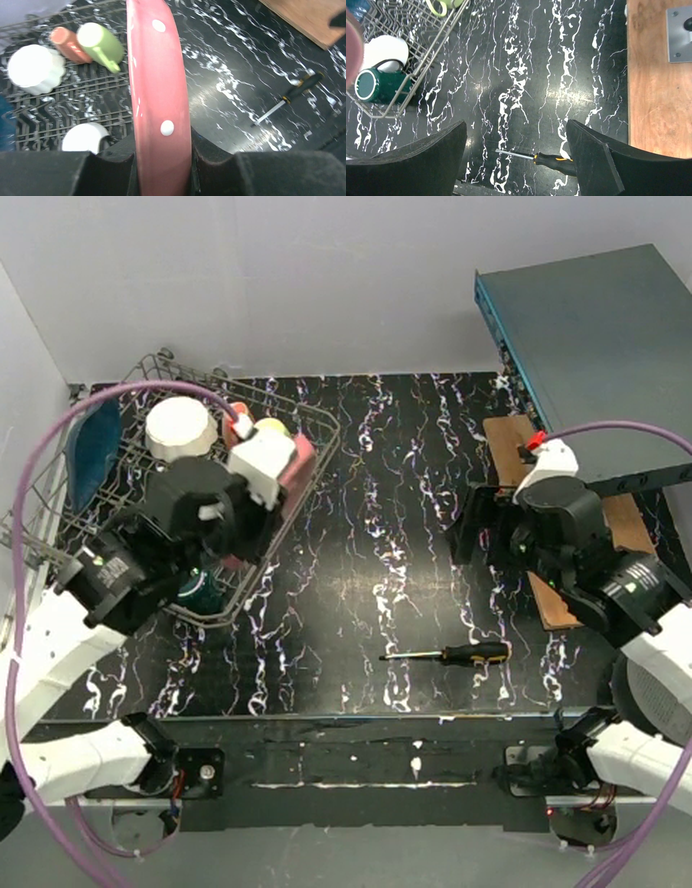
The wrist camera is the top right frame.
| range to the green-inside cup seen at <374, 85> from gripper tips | 16 inches |
